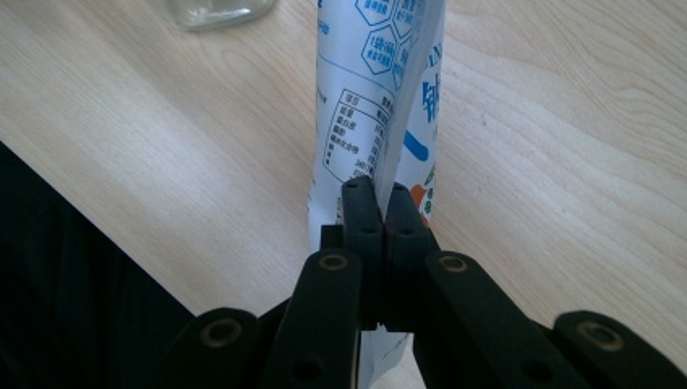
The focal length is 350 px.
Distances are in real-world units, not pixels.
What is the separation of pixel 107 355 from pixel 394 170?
0.291 m

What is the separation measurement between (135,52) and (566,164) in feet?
0.922

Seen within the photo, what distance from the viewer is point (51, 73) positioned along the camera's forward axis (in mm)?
225

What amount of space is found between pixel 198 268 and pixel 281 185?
75mm

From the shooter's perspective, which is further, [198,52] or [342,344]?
[198,52]

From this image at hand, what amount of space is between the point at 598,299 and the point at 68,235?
0.368m

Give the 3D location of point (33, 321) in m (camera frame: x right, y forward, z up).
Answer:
(-0.221, 0.250, -0.091)

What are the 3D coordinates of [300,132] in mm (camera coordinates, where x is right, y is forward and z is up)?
(-27, 221, 39)

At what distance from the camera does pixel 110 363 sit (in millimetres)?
270

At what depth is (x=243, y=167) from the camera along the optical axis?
223 millimetres

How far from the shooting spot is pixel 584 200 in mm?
218

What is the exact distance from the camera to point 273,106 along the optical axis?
22.1 cm

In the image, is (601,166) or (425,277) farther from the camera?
(601,166)

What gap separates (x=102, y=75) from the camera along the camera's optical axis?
224 millimetres

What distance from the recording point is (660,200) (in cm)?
21.7

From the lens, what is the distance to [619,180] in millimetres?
218

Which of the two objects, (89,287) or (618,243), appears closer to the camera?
(618,243)

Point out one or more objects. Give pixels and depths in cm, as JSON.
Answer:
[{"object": "pouch", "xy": [376, 98], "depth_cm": 12.6}]
